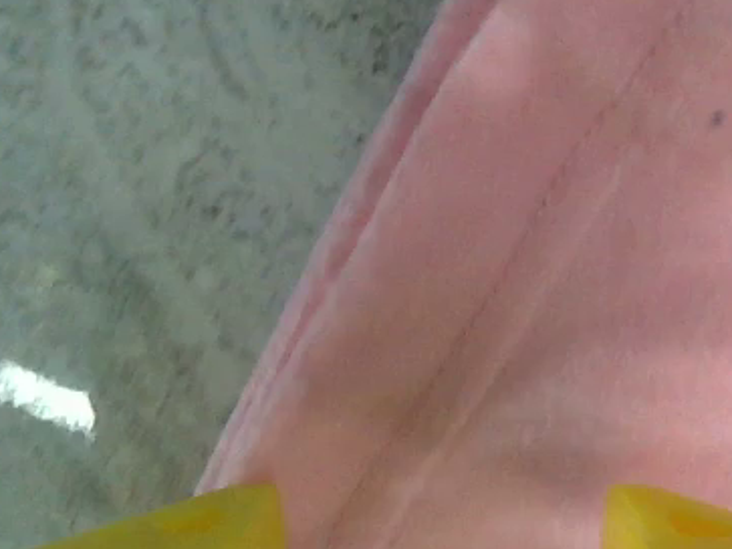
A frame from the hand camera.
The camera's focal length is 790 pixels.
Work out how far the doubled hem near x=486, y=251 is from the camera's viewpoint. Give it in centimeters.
9.2
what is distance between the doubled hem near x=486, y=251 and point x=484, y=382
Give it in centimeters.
1.6
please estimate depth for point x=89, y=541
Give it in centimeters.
7.8
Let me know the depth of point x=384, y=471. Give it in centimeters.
9.9
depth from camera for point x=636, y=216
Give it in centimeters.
9.1
